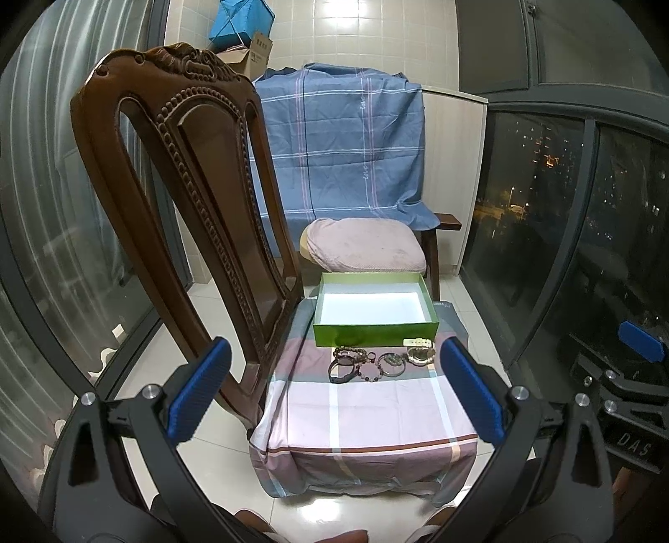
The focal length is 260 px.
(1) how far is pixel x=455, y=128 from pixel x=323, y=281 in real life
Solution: Approximately 107.2 centimetres.
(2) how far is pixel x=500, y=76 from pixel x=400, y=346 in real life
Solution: Approximately 130.0 centimetres.
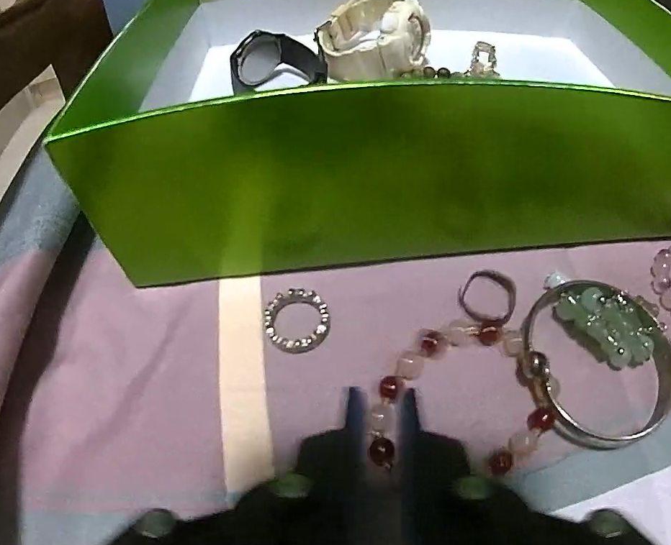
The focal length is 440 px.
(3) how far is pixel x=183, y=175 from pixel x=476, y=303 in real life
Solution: Approximately 10.1 centimetres.
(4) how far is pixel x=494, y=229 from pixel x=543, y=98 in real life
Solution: Approximately 5.5 centimetres.
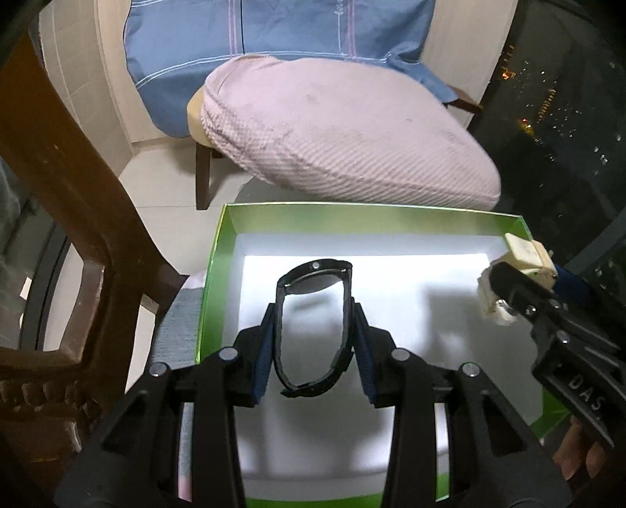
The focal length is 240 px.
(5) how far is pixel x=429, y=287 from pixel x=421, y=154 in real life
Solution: Approximately 12.6 centimetres.
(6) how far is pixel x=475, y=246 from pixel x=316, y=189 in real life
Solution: Approximately 17.6 centimetres.
